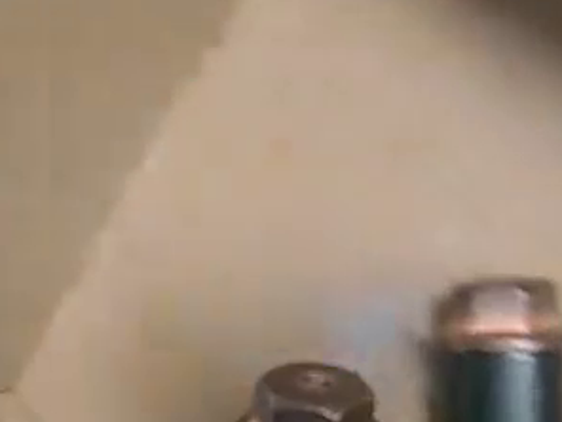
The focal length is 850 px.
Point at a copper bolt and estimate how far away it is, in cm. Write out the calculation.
Location: (494, 312)
Edge pixels: (502, 278), (502, 348)
Span in the image = 348 − 278 = 70 px
Physical span ≈ 1.1 cm
Distance from the camera = focal length × physical span / span in the image = 850 × 1.1 / 70 = 13.4 cm
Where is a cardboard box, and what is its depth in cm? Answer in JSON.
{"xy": [240, 107], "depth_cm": 17.0}
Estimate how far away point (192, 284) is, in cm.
17.8
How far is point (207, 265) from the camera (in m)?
0.17
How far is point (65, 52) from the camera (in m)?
0.16
